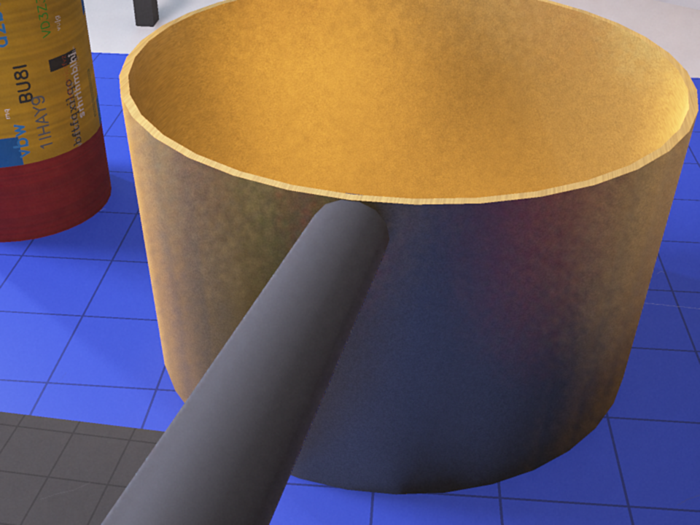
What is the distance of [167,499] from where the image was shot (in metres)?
0.122

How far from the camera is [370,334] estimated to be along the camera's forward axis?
265mm

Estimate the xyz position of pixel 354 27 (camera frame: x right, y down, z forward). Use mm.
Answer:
(2, -107, 410)

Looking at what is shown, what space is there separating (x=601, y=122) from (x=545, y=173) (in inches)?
1.76

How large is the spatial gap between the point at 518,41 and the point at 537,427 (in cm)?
18.2

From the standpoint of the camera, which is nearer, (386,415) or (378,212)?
(378,212)

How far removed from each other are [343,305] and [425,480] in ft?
0.421

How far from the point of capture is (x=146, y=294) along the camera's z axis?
39.8 centimetres

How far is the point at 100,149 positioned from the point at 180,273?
18.3cm

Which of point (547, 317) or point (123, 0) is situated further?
point (123, 0)

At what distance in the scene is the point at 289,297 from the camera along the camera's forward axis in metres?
0.183

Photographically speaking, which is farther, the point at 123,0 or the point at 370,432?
the point at 123,0

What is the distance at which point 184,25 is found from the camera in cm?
35.8

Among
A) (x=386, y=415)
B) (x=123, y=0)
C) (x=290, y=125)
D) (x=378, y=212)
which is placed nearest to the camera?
(x=378, y=212)

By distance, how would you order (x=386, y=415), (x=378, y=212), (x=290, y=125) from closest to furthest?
(x=378, y=212) < (x=386, y=415) < (x=290, y=125)

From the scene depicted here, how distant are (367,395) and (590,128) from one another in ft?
0.573

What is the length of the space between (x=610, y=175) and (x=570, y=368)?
7.1 centimetres

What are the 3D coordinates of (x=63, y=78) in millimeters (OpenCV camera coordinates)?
(-130, -84, 408)

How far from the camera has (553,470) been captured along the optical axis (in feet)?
1.033

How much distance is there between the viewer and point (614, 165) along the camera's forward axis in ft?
1.229

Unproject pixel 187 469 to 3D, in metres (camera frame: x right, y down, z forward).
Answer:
(-0.023, 0.030, 0.129)

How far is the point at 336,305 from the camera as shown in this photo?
189 millimetres

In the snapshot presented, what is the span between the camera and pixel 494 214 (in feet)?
0.793
